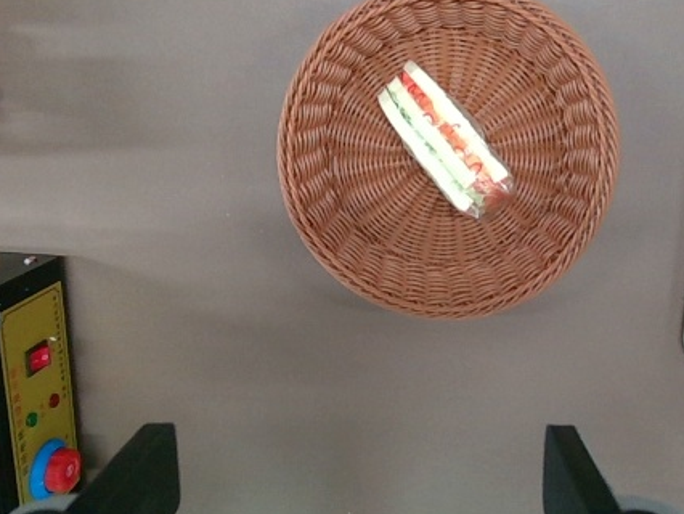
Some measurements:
quick check: the sandwich at (445, 142) or the surface at (493, 423) closer to cam?

The sandwich at (445, 142)

Does the photo show a yellow panel?

Yep

Do you have the round reddish-brown basket in sight?

Yep

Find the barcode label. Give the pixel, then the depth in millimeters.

Barcode label not found

